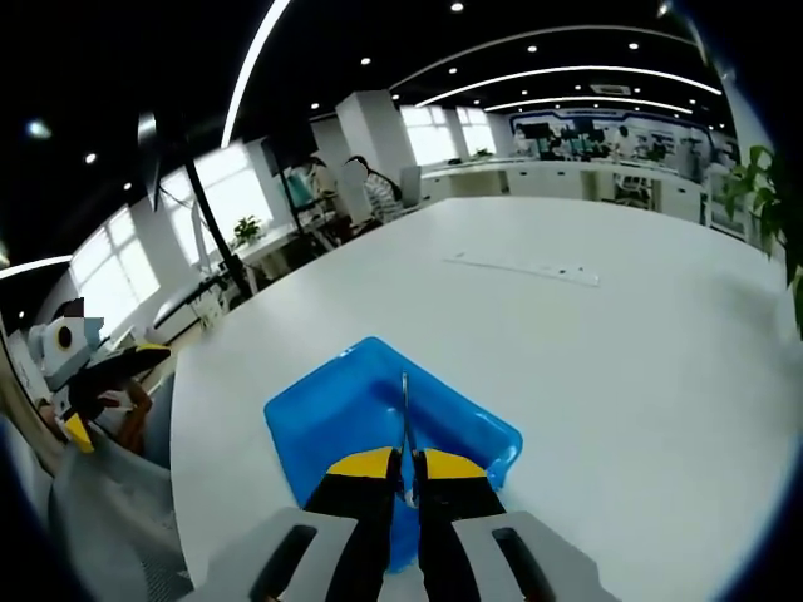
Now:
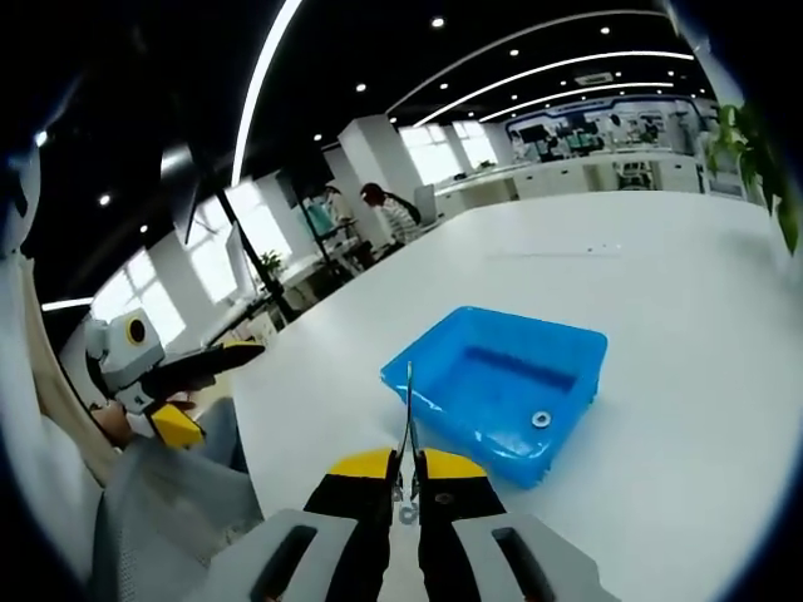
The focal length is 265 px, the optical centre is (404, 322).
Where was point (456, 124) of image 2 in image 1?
[459, 110]
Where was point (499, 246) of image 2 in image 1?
[464, 248]
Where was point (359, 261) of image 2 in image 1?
[336, 235]
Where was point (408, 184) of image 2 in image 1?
[398, 163]
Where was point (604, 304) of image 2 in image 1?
[561, 353]
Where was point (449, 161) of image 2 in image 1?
[446, 144]
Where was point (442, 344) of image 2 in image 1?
[345, 378]
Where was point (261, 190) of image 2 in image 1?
[249, 153]
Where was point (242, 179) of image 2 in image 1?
[232, 142]
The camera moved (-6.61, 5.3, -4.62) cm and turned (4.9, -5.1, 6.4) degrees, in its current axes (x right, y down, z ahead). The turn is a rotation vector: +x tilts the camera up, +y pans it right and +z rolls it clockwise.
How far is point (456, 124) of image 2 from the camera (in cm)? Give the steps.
Same point in image 1: (459, 110)
Lens distortion: too large to triangulate
Estimated depth ≈ 504.0 cm
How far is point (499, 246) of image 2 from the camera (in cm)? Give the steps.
Same point in image 1: (464, 248)
Lens distortion: too large to triangulate
Estimated depth ≈ 56.4 cm
